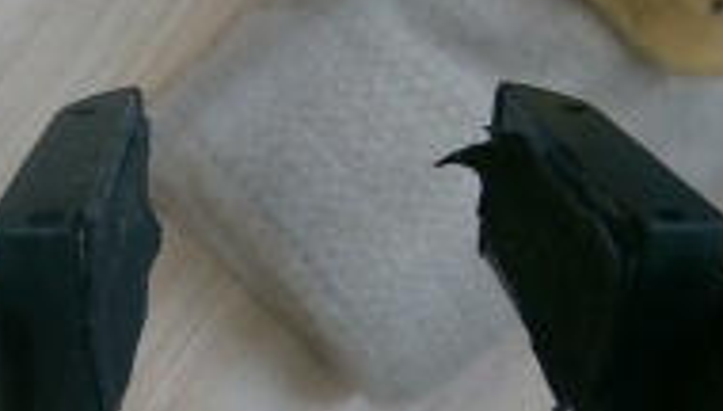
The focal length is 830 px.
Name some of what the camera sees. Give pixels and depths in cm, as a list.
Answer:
- cloth (371, 188): 17.4 cm

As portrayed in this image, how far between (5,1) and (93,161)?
11.2cm

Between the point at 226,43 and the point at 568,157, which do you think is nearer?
the point at 568,157

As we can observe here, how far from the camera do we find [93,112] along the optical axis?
102mm

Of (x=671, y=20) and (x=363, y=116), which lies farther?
(x=363, y=116)

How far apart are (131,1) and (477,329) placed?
0.110m

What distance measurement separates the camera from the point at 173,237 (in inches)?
7.13

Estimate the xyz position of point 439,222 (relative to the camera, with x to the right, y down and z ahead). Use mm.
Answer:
(16, 3, 177)

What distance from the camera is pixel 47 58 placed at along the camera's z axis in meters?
0.179

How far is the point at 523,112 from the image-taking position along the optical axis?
0.103 metres

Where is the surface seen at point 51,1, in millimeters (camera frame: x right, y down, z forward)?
(-72, -47, 182)

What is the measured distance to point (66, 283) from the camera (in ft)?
0.247

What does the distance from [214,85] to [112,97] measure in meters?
0.070

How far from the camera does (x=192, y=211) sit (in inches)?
6.83

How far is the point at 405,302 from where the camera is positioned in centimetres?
17.5

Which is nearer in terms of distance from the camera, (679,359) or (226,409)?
(679,359)

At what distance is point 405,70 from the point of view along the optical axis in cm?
17.8
